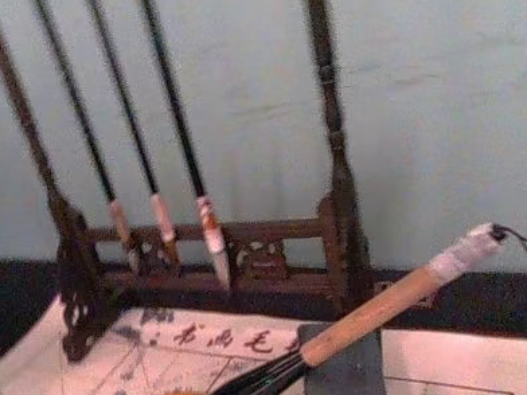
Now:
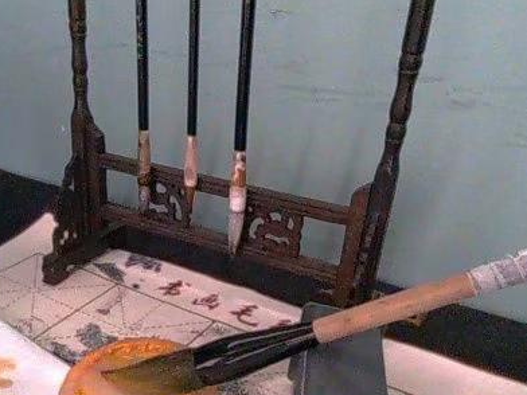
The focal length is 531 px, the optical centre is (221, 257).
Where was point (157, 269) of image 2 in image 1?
[170, 318]
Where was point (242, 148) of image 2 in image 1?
[202, 193]
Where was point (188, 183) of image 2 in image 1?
[167, 237]
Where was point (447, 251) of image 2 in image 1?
[440, 225]
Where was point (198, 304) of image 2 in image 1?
[213, 344]
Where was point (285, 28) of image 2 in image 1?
[220, 61]
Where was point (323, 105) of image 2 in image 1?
[278, 121]
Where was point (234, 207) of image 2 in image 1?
[214, 249]
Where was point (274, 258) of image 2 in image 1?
[269, 284]
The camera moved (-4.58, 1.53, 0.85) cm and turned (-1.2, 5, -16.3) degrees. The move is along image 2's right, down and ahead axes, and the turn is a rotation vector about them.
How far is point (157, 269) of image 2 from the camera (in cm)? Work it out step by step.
In image 1: (170, 318)
Lens distortion: small
With the camera's turn undone = (170, 318) rotated by (1.2, -5, 16.3) degrees = (110, 284)
Parallax in x = 110 − 157 = -47 px
Pixels from centre = 110 − 221 = -111 px
Depth = (focal length × move right − pixels from centre × move ahead) ÷ parallax = (531 × (-4.58) − (-111) × 0.85) ÷ (-47) = (-2431.98 − (-94.35)) ÷ (-47) = -2337.63 ÷ (-47) = 49.7 cm
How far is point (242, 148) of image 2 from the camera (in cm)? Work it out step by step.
In image 1: (202, 193)
Lens distortion: small
With the camera's turn undone = (202, 193) rotated by (1.2, -5, 16.3) degrees = (176, 172)
Parallax in x = 176 − 242 = -66 px
Pixels from centre = 176 − 221 = -45 px
Depth = (focal length × move right − pixels from centre × move ahead) ÷ parallax = (531 × (-4.58) − (-45) × 0.85) ÷ (-66) = (-2431.98 − (-38.25)) ÷ (-66) = -2393.73 ÷ (-66) = 36.3 cm
